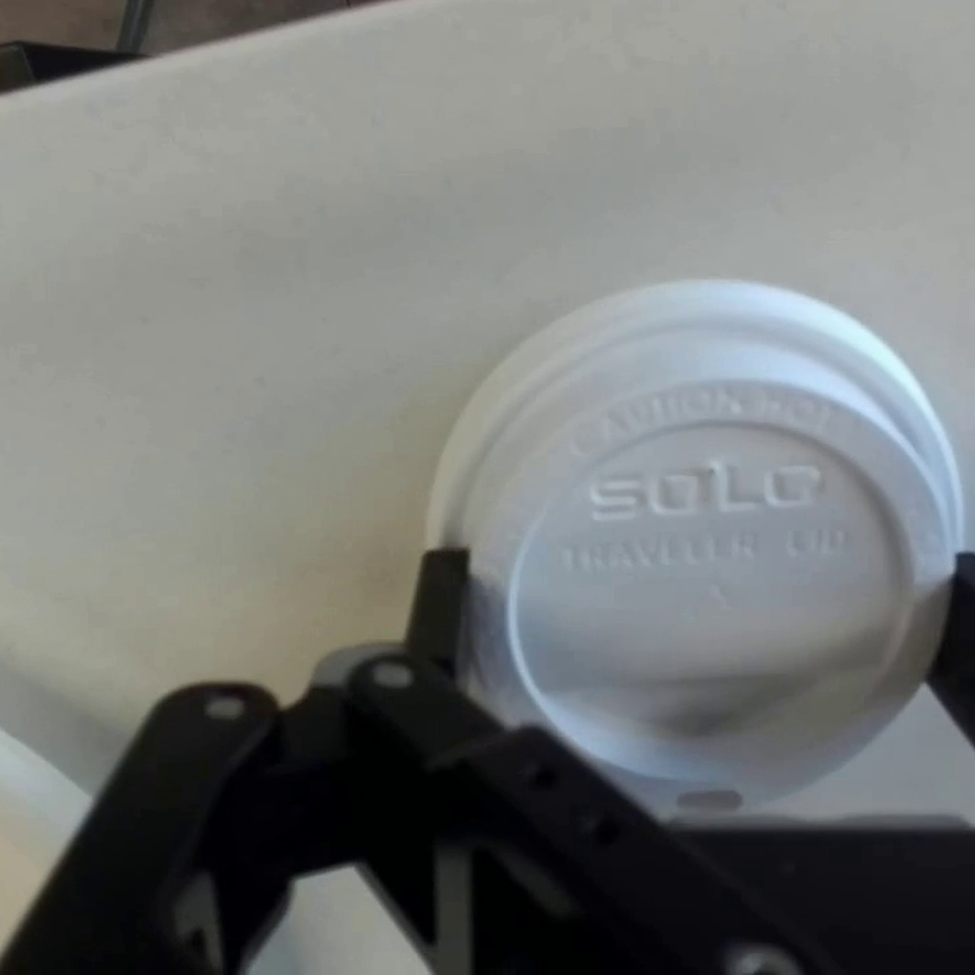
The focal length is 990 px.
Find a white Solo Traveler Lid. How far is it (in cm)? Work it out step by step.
Position in the image: (707, 542)
Edge pixels: (473, 399), (929, 666)
Span in pixels = √((929 - 473)² + (666 - 399)²) = 528 px
True span ≈ 8.3 cm
Depth = focal length · true span / span in pixels = 990 · 8.3 / 528 = 15.6 cm
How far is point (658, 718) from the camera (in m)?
0.162
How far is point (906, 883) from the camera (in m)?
0.088
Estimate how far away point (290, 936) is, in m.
0.200
